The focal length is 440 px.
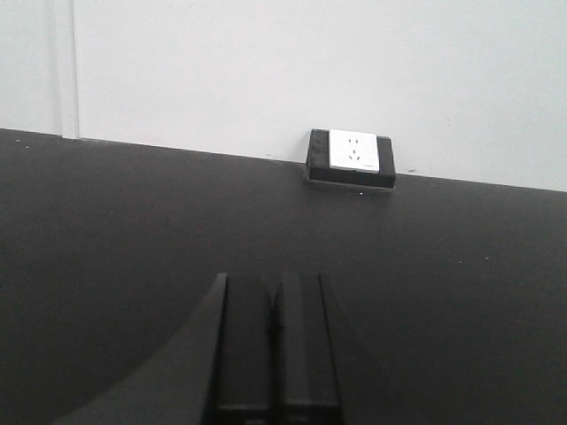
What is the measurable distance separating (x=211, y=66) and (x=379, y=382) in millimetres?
732

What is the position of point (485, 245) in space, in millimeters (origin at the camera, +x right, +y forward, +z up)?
(282, 586, -68)

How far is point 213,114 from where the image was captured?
78.7 cm

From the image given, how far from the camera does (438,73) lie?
757 millimetres

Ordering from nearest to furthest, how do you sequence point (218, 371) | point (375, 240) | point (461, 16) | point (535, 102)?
point (218, 371)
point (375, 240)
point (461, 16)
point (535, 102)

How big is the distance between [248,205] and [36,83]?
453 mm

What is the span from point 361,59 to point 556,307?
47.3cm

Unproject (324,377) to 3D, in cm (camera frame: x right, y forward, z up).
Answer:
(0.9, 7.9, -3.3)

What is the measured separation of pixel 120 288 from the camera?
404mm

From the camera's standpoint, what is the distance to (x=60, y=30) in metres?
0.73

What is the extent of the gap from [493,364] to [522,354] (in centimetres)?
3.8

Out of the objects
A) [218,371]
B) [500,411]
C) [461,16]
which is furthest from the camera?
[461,16]

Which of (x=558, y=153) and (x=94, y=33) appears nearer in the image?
(x=94, y=33)

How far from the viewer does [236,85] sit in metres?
0.77

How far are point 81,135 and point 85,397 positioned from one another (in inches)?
23.79

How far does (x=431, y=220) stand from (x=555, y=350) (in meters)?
0.26

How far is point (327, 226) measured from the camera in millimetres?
583

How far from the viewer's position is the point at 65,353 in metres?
0.32

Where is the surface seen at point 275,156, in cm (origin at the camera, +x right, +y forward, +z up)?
(0.7, 81.9, 7.2)

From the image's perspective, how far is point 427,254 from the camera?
54.2 cm

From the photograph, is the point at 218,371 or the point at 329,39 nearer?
the point at 218,371

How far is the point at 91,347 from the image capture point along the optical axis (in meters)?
0.33

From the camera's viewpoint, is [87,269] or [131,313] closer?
[131,313]
